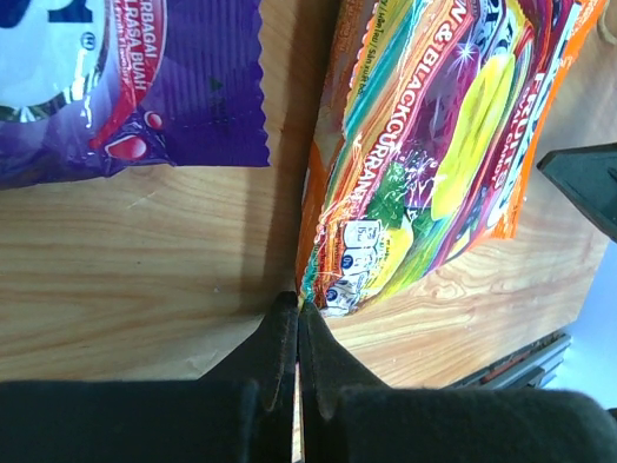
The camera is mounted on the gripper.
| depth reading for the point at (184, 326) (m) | 0.122 |
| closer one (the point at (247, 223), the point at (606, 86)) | point at (247, 223) |
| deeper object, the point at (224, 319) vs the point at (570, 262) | point at (570, 262) |
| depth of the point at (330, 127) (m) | 0.117 |
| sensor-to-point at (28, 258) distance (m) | 0.087 |
